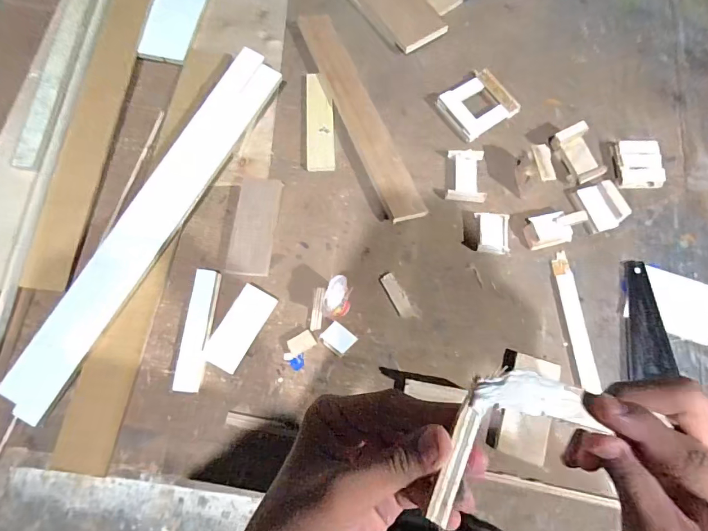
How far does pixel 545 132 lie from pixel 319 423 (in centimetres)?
74.9

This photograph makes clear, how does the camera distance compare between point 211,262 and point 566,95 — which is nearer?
point 211,262

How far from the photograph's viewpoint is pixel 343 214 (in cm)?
73.9

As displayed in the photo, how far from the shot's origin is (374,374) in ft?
2.195

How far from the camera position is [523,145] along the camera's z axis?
782 mm

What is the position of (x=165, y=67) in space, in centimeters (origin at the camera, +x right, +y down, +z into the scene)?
(-38.3, -40.1, 84.8)

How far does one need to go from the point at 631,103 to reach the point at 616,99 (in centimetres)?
2.7

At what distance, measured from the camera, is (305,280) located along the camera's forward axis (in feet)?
2.375

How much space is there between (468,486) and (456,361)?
18.4 cm

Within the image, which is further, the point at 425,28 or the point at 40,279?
the point at 425,28

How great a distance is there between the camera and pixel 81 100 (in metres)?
0.773

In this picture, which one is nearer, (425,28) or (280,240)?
(280,240)

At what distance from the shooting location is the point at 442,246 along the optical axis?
0.719m

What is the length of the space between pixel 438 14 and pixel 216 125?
50.6 centimetres

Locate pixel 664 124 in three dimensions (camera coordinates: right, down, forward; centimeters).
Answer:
(57.4, -26.0, 77.3)

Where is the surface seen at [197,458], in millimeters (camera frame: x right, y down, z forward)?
(-246, 302, 656)

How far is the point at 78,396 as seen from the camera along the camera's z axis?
0.662 meters

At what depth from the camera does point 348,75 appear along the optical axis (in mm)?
793

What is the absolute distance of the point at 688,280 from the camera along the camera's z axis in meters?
0.669

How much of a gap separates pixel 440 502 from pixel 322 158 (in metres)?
0.679

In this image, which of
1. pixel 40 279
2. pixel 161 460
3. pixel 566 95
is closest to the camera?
pixel 161 460

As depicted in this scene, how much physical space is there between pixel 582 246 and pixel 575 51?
400 millimetres

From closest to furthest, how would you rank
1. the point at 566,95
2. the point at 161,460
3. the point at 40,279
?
the point at 161,460
the point at 40,279
the point at 566,95
